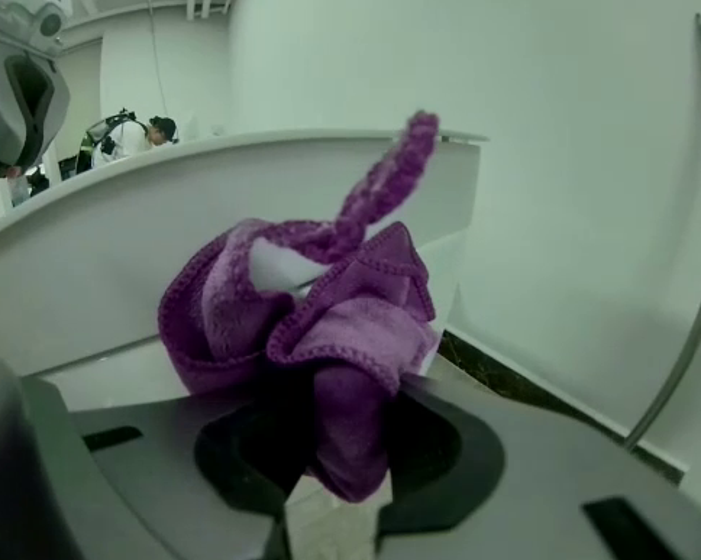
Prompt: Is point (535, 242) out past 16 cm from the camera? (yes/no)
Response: Yes.

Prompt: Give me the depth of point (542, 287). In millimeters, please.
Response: About 330 mm.

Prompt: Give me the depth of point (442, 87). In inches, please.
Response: About 13.5 in.

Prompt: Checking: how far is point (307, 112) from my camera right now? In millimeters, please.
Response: About 793 mm.

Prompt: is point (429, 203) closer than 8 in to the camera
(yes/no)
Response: Yes.

